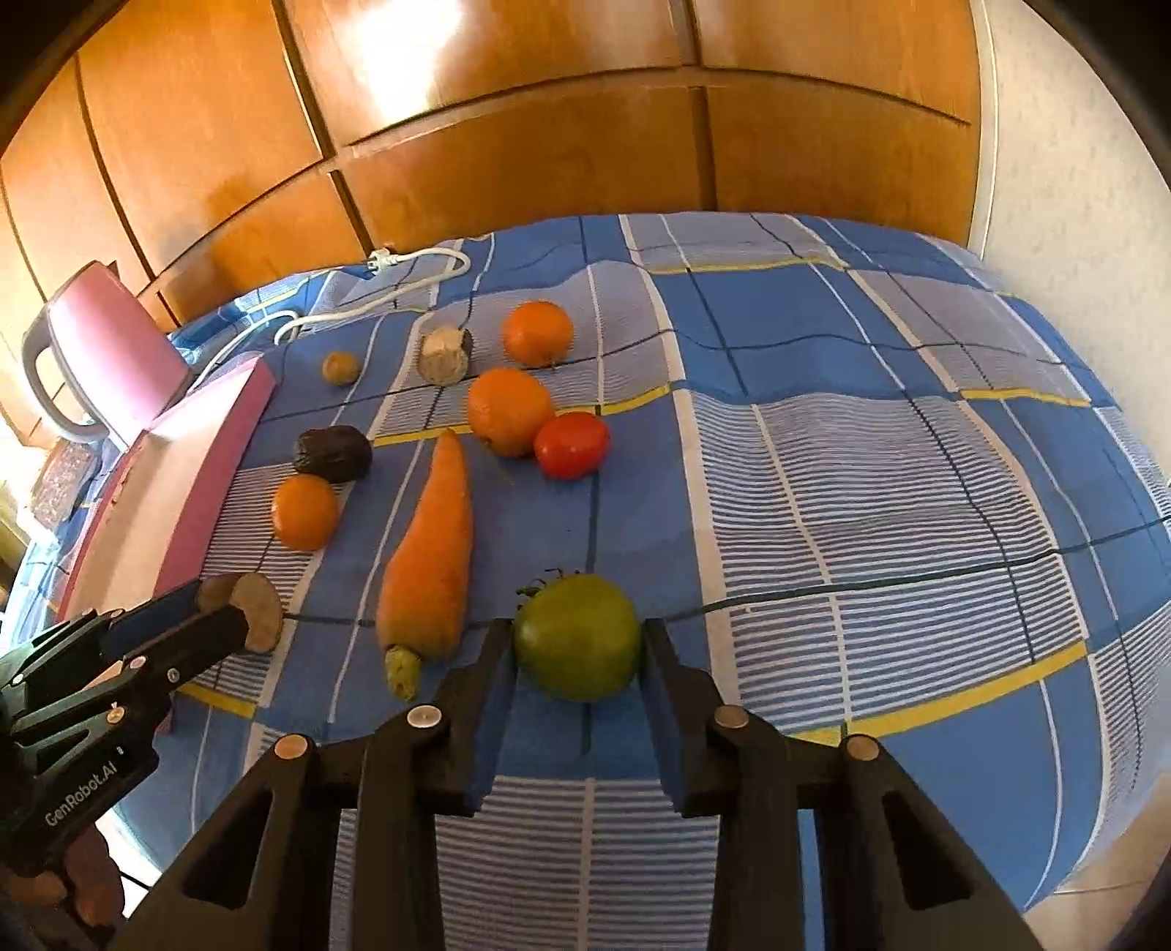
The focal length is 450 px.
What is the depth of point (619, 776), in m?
0.111
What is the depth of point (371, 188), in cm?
36.5
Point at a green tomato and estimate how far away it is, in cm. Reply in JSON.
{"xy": [579, 635], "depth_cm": 10.7}
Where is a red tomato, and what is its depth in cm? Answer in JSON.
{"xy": [571, 444], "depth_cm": 17.5}
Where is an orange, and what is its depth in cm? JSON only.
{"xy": [510, 404], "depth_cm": 18.1}
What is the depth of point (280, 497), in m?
0.177
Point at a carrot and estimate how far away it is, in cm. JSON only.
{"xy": [424, 582], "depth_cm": 13.9}
